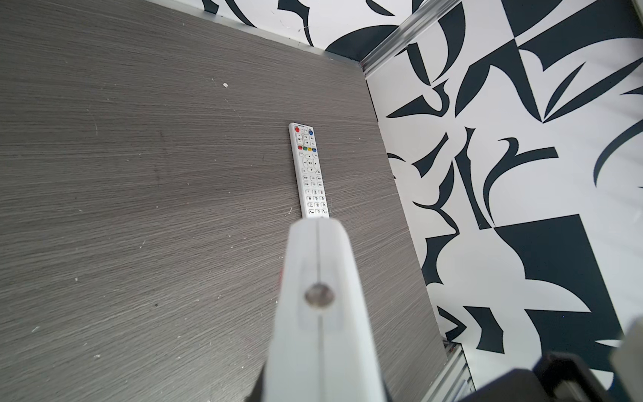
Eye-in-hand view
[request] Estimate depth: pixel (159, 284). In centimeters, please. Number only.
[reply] 28.2
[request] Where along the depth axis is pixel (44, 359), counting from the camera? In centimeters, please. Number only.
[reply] 21.8
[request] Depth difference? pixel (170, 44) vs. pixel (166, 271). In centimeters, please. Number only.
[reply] 6.2
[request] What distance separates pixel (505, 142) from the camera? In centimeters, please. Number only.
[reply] 52.2
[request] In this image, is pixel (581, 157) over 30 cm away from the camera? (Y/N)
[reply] Y
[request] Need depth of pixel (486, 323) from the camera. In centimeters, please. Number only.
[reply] 59.9
